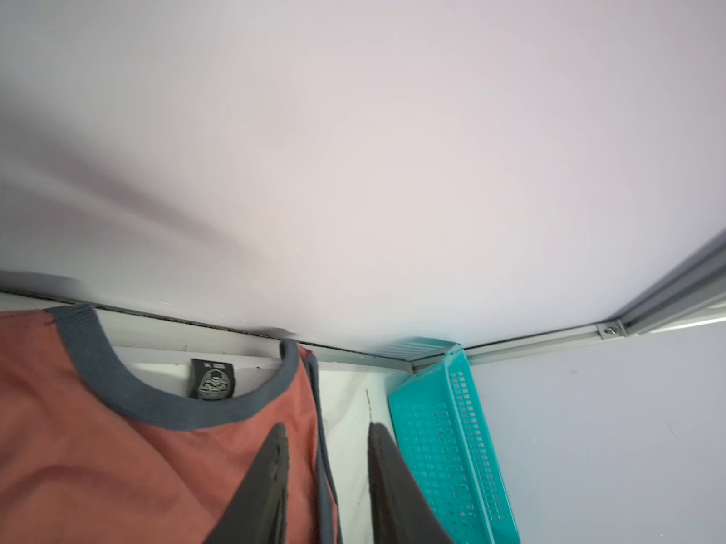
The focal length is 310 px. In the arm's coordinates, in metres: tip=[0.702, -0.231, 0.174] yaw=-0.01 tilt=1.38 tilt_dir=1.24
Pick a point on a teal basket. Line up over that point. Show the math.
Teal basket: at (441, 429)
Going straight down, the gripper lands at: (102, 484)
Offset right in the image ≈ 0.351 m
Offset up in the image ≈ 0.095 m
Image right, in the arm's axes = (cos(yaw), sin(yaw)) = (cos(-0.01), sin(-0.01)) = (1.000, -0.010)
Image up, in the arm's axes = (-sin(yaw), cos(yaw)) = (0.010, 1.000)
Move = offset right × image right + offset up × image up = 0.351 × (1.000, -0.010) + 0.095 × (0.010, 1.000) = (0.352, 0.091) m
New position = tip + move = (0.702, -0.231) + (0.352, 0.091) = (1.054, -0.140) m
Distance to move = √(0.352² + 0.091²) = 0.364 m
Lined up already (within 0.02 m)? 0.364 ≥ 0.02, so no
